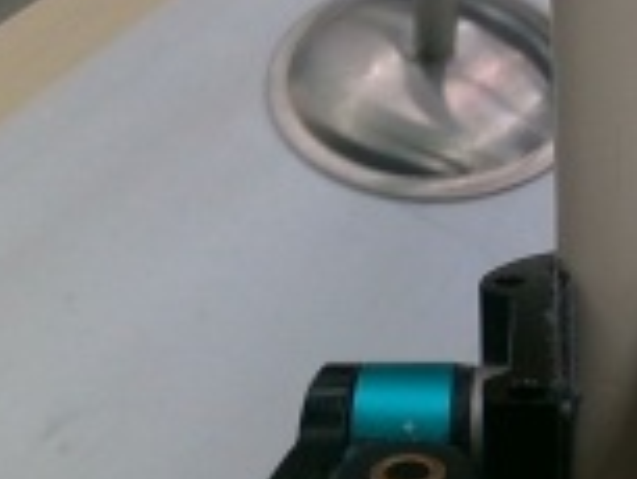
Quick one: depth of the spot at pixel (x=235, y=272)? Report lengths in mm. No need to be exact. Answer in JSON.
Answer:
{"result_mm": 356}
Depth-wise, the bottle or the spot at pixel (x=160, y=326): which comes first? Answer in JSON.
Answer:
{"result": null}
